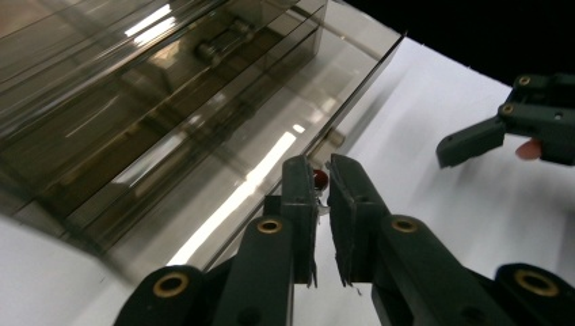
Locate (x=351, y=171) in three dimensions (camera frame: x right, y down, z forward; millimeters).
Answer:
(20, 3, 94)

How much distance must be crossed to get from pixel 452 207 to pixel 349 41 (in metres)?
0.182

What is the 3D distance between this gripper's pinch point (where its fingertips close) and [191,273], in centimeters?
6.2

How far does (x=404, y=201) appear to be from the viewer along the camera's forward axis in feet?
0.691

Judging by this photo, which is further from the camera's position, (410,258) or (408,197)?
(408,197)

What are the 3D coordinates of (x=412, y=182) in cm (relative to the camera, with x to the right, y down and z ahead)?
(9.3, 1.4, 21.9)

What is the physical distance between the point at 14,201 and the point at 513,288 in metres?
0.157

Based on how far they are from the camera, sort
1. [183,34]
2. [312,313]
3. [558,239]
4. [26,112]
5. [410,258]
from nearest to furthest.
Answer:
[410,258]
[26,112]
[183,34]
[312,313]
[558,239]

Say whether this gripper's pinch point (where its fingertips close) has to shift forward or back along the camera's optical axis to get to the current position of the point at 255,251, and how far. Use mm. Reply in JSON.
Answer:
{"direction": "back", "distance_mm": 49}

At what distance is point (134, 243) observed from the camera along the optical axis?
180mm

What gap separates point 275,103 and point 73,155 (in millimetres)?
152

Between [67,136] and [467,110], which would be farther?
[467,110]

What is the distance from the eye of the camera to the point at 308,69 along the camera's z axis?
26.8 cm

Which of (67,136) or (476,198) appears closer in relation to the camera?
(67,136)

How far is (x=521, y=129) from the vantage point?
0.172m

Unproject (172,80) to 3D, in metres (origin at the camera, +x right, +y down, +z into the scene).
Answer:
(-0.057, -0.041, 0.145)

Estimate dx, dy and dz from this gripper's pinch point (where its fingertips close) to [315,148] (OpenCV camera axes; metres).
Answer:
(0.006, -0.016, 0.056)

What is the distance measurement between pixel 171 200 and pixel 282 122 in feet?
0.331

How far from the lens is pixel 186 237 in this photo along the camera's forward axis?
0.185 metres

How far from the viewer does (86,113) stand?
11.7cm

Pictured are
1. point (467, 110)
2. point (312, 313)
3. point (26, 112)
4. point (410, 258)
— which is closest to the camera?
point (410, 258)

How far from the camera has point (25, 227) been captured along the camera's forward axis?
119 mm

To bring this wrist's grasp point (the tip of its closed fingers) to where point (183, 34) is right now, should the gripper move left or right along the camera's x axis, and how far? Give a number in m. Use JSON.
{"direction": "left", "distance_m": 0.057}

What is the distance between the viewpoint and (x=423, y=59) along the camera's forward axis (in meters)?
0.289

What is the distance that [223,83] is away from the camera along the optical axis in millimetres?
184

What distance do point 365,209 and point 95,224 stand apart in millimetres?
149

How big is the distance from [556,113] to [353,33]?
19.3cm
